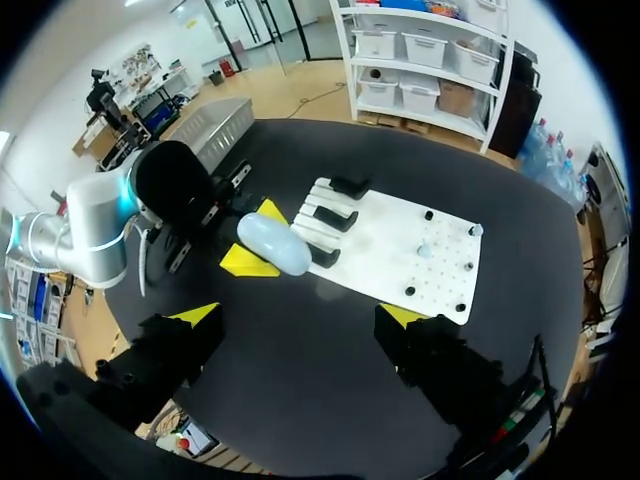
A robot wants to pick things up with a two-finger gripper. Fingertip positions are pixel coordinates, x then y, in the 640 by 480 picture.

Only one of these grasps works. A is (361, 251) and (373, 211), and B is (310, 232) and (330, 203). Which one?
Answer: B

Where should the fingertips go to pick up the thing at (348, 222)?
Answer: [[330, 234], [341, 211]]

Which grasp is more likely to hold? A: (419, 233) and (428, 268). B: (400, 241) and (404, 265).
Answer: A

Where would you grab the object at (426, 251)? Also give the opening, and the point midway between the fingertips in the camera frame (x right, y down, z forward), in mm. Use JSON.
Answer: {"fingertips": [[422, 238], [427, 262]], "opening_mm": 36, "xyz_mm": [163, 23, 261]}

